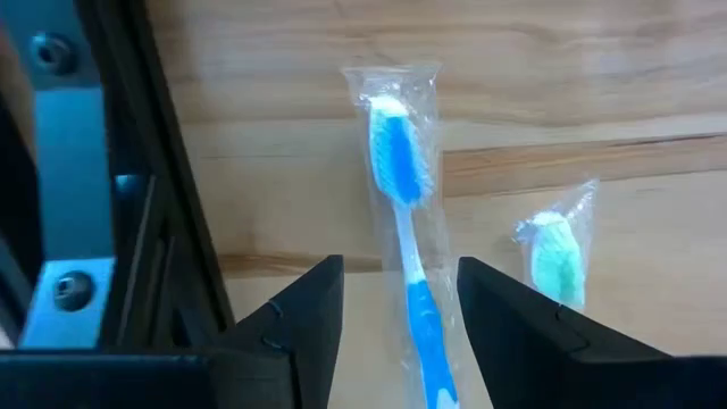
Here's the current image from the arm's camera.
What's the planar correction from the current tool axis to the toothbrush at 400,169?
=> 1 millimeter right / 27 millimeters up.
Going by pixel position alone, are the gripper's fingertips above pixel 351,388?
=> Yes.
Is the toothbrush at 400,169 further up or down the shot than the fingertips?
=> In the shot, the toothbrush at 400,169 appears further up.
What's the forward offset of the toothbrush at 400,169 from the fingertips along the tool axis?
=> 15 millimeters forward.
